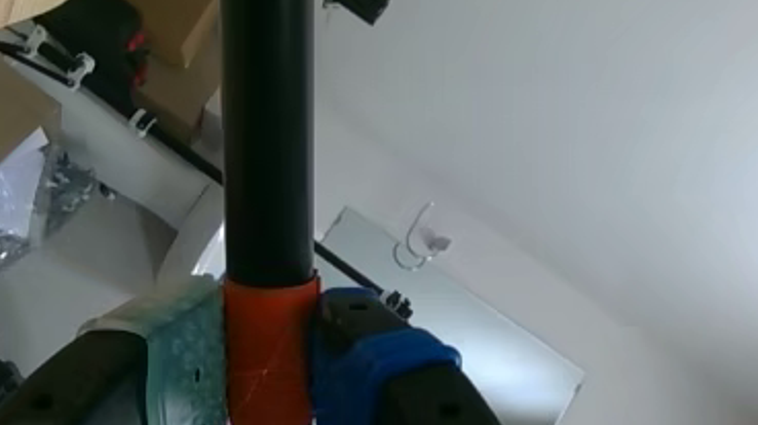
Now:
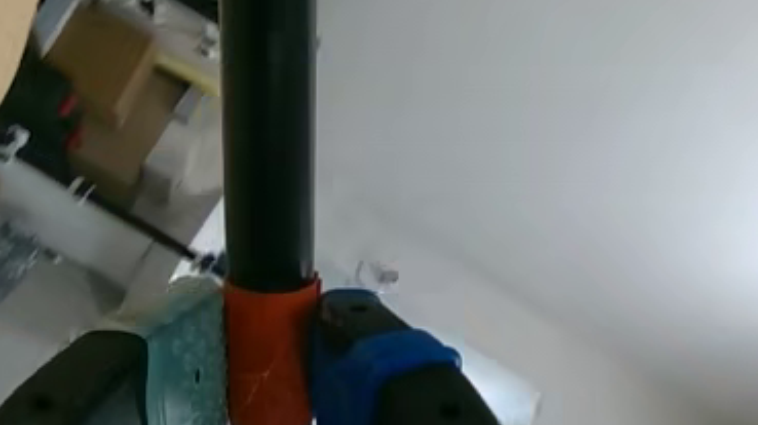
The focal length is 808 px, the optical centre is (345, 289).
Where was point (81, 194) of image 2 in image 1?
[142, 126]
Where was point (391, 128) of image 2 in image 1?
[457, 90]
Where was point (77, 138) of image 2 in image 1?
[141, 75]
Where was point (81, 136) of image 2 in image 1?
[145, 74]
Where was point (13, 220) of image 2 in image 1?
[71, 153]
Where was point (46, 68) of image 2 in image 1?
[117, 1]
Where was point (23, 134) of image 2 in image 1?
[90, 62]
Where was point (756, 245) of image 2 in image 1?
out of view
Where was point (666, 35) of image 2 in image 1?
[756, 10]
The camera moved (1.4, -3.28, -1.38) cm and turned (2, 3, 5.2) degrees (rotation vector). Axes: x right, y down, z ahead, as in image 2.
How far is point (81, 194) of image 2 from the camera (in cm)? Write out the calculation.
Same point in image 1: (142, 126)
Lens distortion: small
Corrected for the turn = (142, 126) rotated by (-2, -3, -5.2) degrees = (85, 174)
Disparity in y = 174 - 194 = -20 px
Pixels from centre = 174 - 289 = -115 px
Depth = (focal length × move down - pixels from centre × move ahead) / disparity = (808 × (-3.28) - (-115) × (-1.38)) / (-20) = (-2650.24 - 158.7) / (-20) = -2808.94 / (-20) = 140.4 cm
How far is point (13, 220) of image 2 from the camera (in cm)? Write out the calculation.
Same point in image 1: (71, 153)
Lens distortion: small
Corrected for the turn = (71, 153) rotated by (-2, -3, -5.2) degrees = (14, 207)
Disparity in y = 207 - 220 = -13 px
Pixels from centre = 207 - 289 = -82 px
Depth = (focal length × move down - pixels from centre × move ahead) / disparity = (808 × (-3.28) - (-82) × (-1.38)) / (-13) = (-2650.24 - 113.16) / (-13) = -2763.4 / (-13) = 212.6 cm
